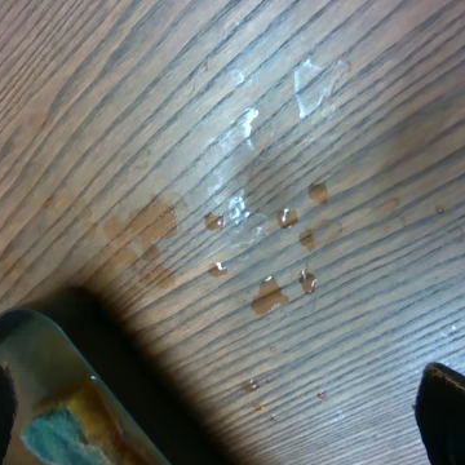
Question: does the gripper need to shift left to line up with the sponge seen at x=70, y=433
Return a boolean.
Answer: True

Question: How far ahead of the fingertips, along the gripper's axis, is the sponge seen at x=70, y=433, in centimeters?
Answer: Approx. 10.2 cm.

